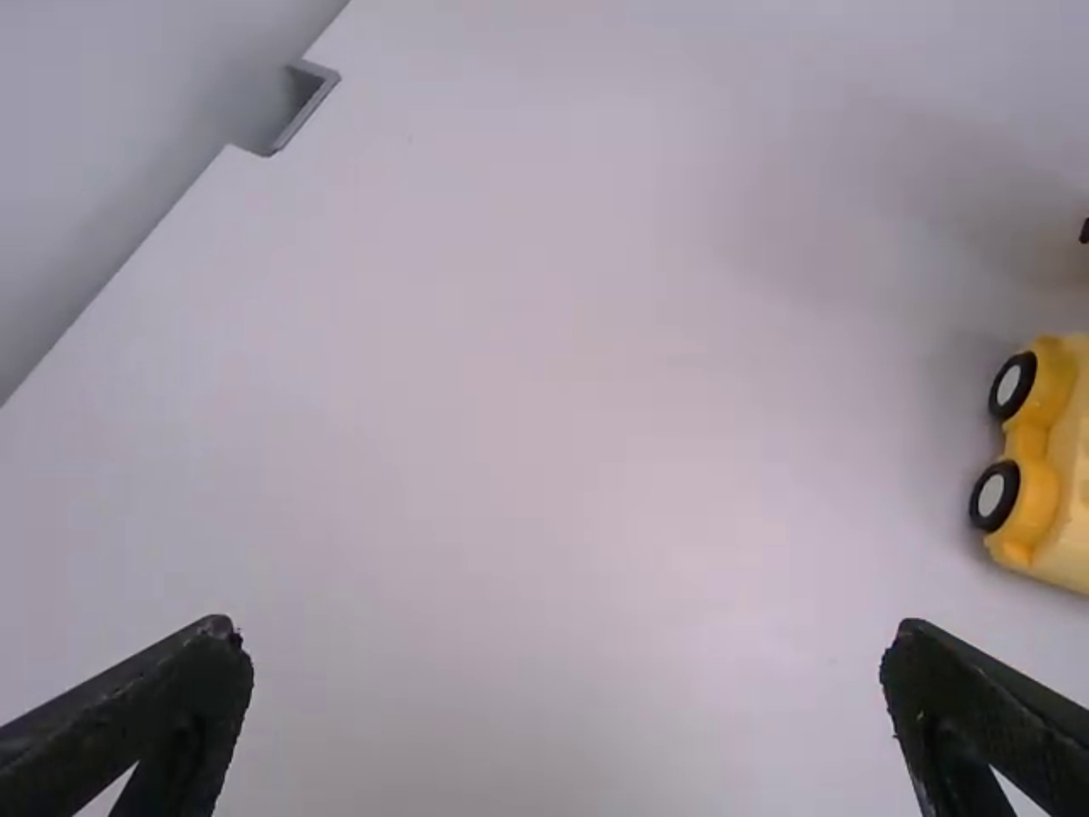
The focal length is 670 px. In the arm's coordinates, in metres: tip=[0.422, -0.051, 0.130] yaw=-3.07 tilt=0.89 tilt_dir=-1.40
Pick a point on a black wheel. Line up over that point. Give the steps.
Black wheel: at (996, 489)
Where the gripper would land: (617, 691)
Gap right in the picture ≈ 0.144 m
Gap up in the picture ≈ 0.068 m
Picture right, in the arm's axes = (cos(yaw), sin(yaw)) = (cos(-3.07), sin(-3.07)) = (-0.997, -0.072)
Picture up, in the arm's axes = (-sin(yaw), cos(yaw)) = (0.072, -0.997)
Move = gap right · picture right + gap up · picture up = 0.144 · (-0.997, -0.072) + 0.068 · (0.072, -0.997) = (-0.139, -0.078) m
Target = tip + move = (0.422, -0.051) + (-0.139, -0.078) = (0.283, -0.129) m
Length of the move = √((-0.139)² + (-0.078)²) = 0.159 m
Lined up already (within 0.02 m)? 0.159 ≥ 0.02, so no
